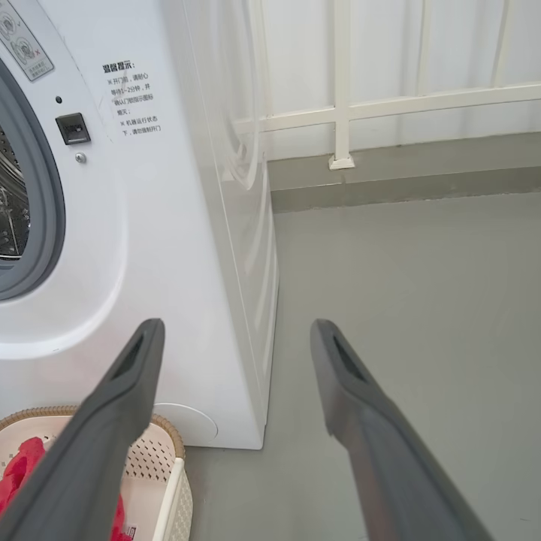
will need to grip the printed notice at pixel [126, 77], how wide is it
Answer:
Roughly 32 millimetres.
